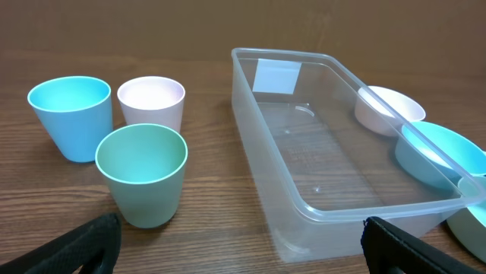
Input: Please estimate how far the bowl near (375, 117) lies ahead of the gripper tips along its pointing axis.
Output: 24.4 cm
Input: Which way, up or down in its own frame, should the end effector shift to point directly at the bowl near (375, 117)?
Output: down
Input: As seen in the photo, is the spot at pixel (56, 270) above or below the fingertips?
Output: below
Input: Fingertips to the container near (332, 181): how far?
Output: 27.5 cm
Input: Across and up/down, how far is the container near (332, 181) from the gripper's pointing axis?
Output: 12.3 cm right, then 13.2 cm down
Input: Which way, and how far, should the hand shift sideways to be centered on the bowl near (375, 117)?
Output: 18.0 cm right
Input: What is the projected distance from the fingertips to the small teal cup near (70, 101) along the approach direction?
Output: 21.4 cm
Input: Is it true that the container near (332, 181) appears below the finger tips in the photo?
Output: no
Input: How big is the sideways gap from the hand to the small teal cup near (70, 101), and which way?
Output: 21.1 cm left
